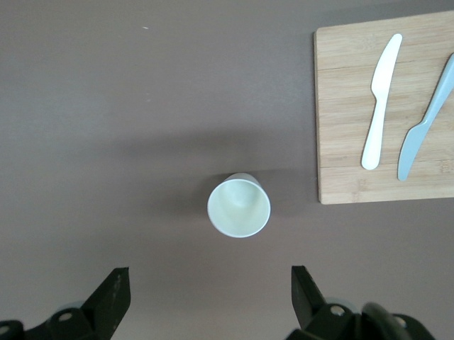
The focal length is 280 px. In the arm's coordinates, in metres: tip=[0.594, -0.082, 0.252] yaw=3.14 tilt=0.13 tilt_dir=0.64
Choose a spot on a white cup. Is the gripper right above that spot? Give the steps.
White cup: at (238, 202)
Spot straight below the gripper: (237, 177)
Offset right in the picture ≈ 0.002 m
Offset up in the picture ≈ -0.035 m
Picture right, in the arm's axes = (cos(yaw), sin(yaw)) = (cos(3.14), sin(3.14)) = (-1.000, 0.002)
Picture up, in the arm's axes = (-sin(yaw), cos(yaw)) = (-0.002, -1.000)
Move = offset right × picture right + offset up × picture up = 0.002 × (-1.000, 0.002) + (-0.035) × (-0.002, -1.000) = (-0.002, 0.035) m
Target = tip + move = (0.594, -0.082) + (-0.002, 0.035) = (0.592, -0.047) m
Length of the move = √((-0.002)² + 0.035²) = 0.035 m
Lined up (within 0.02 m)? 0.035 ≥ 0.02, so no
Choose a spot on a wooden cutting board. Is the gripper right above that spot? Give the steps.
Wooden cutting board: at (349, 49)
Spot straight below the gripper: (237, 177)
Offset right in the picture ≈ 0.146 m
Offset up in the picture ≈ 0.173 m
Picture right, in the arm's axes = (cos(yaw), sin(yaw)) = (cos(3.14), sin(3.14)) = (-1.000, 0.002)
Picture up, in the arm's axes = (-sin(yaw), cos(yaw)) = (-0.002, -1.000)
Move = offset right × picture right + offset up × picture up = 0.146 × (-1.000, 0.002) + 0.173 × (-0.002, -1.000) = (-0.146, -0.173) m
Target = tip + move = (0.594, -0.082) + (-0.146, -0.173) = (0.448, -0.255) m
Length of the move = √((-0.146)² + (-0.173)²) = 0.226 m
Lined up (within 0.02 m)? 0.226 ≥ 0.02, so no
